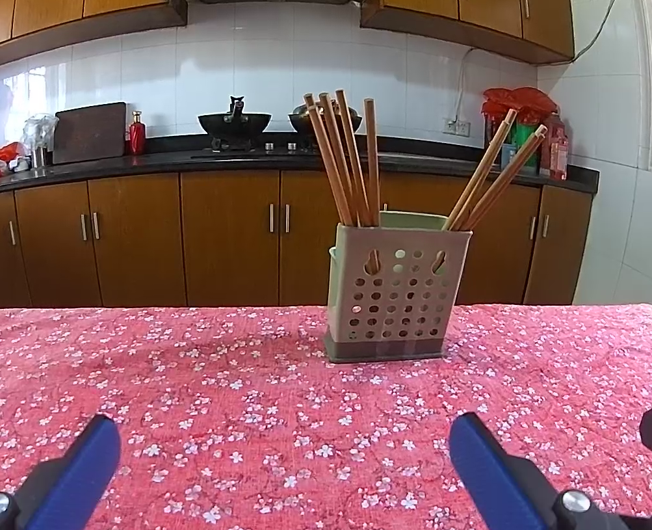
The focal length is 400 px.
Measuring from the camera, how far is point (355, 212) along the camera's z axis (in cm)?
32.3

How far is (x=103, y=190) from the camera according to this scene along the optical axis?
1.273m

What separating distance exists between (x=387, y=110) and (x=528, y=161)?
0.755 m

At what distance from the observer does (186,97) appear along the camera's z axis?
1.702 m

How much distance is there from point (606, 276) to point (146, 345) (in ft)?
6.181

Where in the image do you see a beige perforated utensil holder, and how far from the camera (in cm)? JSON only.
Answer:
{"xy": [396, 298], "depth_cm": 36.3}

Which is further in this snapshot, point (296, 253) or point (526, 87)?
point (526, 87)

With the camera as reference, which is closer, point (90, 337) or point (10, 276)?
point (90, 337)

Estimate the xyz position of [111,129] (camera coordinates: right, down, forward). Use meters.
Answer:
(-0.990, -0.674, 1.623)

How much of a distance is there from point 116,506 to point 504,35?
206.1 centimetres

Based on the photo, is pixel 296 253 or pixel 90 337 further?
pixel 296 253

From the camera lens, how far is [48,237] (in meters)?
1.278

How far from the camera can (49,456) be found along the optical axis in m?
0.208

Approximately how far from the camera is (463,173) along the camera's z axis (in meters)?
1.473

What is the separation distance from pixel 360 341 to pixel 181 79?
1.765 m

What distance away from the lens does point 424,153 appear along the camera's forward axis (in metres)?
1.950

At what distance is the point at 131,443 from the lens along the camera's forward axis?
239 millimetres

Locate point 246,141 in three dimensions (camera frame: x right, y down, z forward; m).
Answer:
(-0.312, -0.504, 1.539)
